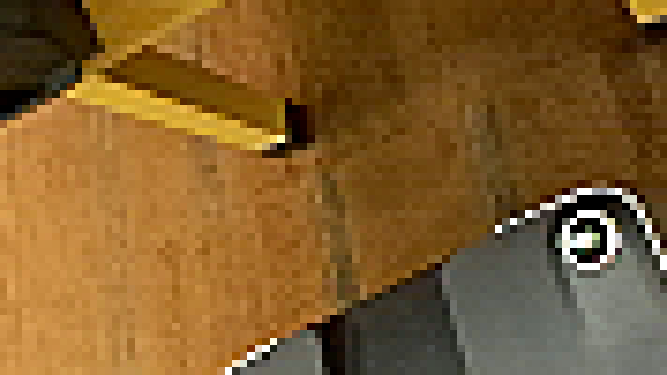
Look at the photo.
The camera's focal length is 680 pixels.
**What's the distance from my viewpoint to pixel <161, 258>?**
The camera is 148.9 cm from pixel <161, 258>.

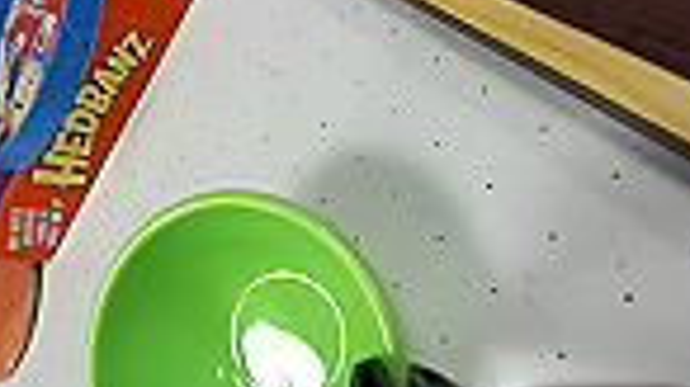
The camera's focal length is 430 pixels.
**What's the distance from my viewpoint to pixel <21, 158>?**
The camera is 26.2 cm from pixel <21, 158>.

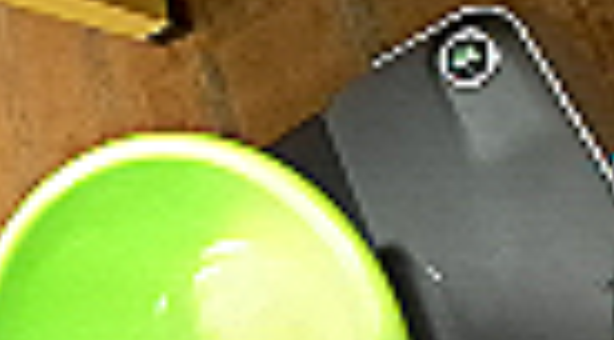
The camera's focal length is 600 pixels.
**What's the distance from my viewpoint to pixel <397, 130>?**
The camera is 60.6 cm from pixel <397, 130>.

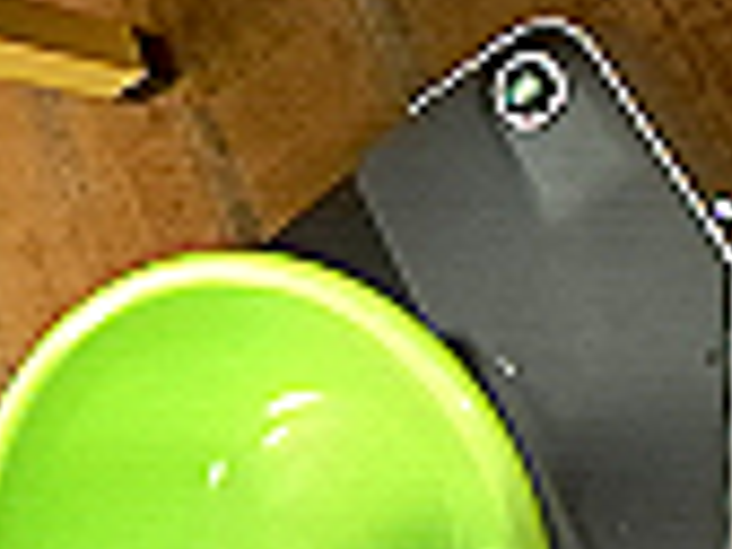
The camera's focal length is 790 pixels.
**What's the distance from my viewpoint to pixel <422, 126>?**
The camera is 63.0 cm from pixel <422, 126>.

